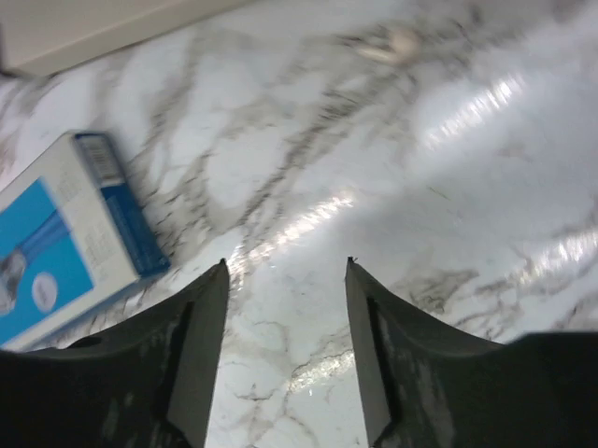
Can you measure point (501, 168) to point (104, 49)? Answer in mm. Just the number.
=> 264
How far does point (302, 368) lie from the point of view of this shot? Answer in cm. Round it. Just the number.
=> 24
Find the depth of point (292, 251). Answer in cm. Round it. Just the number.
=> 24
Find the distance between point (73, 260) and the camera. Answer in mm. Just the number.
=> 261
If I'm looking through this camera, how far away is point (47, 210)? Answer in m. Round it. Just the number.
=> 0.26
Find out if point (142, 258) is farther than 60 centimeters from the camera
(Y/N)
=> N
